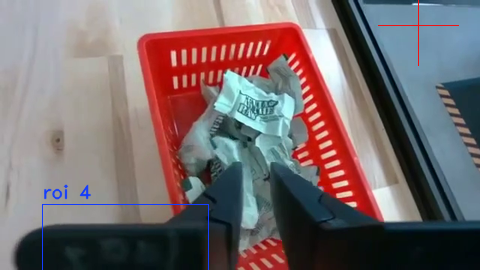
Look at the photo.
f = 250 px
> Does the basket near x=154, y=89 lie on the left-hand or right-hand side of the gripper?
Left, judging by the image.
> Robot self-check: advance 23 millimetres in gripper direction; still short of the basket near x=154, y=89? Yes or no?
Yes
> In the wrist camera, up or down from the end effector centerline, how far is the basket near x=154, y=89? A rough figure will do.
31 millimetres up in the wrist view.
